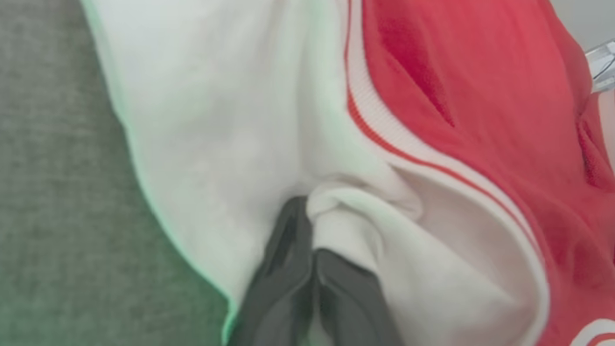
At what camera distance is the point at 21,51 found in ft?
0.207

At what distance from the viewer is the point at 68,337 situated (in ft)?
0.212

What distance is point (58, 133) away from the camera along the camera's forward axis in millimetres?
65

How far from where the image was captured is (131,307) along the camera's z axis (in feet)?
0.232

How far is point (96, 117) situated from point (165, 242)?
2.4 cm

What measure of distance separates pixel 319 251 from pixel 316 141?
0.024 meters

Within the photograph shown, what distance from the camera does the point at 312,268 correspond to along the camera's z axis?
77 millimetres

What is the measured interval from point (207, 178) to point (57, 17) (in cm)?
3.5

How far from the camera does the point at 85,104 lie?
6.8cm

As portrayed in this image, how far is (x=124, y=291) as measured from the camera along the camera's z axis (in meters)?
0.070

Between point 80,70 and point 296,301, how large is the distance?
5.1 centimetres

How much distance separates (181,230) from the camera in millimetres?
75

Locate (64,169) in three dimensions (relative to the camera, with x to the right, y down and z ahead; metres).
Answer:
(-0.037, -0.001, 0.066)

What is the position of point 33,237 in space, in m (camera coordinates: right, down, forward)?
(-0.039, 0.009, 0.062)

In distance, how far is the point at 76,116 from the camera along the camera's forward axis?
0.221 ft

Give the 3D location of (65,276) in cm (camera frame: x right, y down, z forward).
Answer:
(-3.5, 1.5, 6.5)
